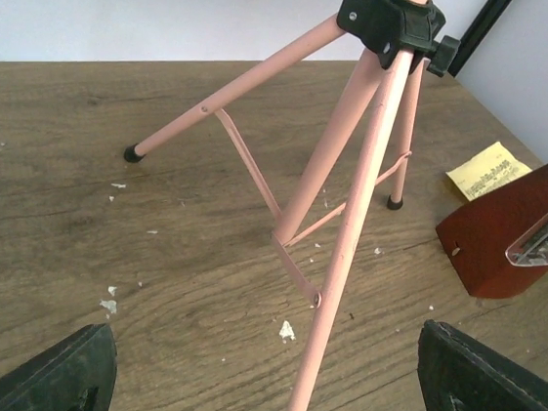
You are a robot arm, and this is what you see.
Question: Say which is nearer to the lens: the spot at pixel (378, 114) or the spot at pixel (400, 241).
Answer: The spot at pixel (378, 114).

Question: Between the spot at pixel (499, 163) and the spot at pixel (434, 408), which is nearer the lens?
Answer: The spot at pixel (434, 408).

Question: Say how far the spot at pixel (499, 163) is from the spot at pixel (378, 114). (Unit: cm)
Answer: Approximately 55 centimetres.

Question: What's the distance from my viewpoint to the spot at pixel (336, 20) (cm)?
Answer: Approximately 23 centimetres.

